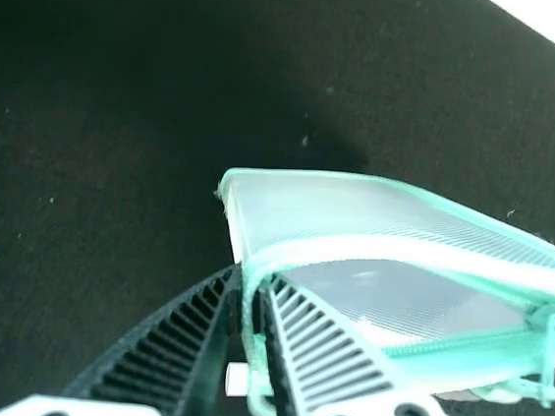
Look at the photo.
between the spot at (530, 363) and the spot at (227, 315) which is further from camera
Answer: spot at (530, 363)
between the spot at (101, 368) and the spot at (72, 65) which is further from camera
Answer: spot at (72, 65)
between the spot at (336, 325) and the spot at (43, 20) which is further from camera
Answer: spot at (43, 20)
